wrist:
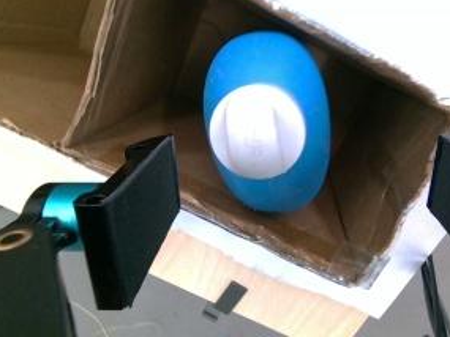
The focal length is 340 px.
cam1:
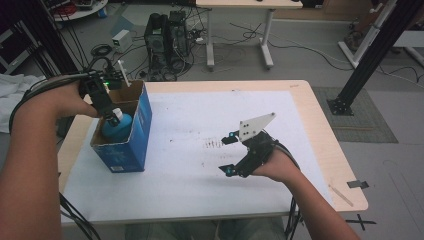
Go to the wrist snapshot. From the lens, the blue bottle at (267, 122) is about 10.7 cm away.
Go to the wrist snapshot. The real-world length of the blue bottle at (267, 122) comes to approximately 7.8 cm.
